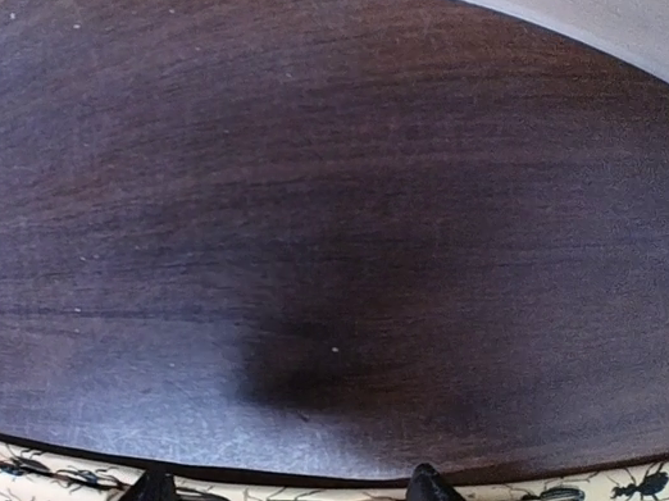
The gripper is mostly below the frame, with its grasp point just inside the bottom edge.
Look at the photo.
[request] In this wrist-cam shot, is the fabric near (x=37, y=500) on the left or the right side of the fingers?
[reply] left
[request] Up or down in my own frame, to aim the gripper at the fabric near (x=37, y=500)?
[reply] down
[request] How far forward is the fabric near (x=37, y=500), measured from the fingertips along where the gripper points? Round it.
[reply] 2 centimetres
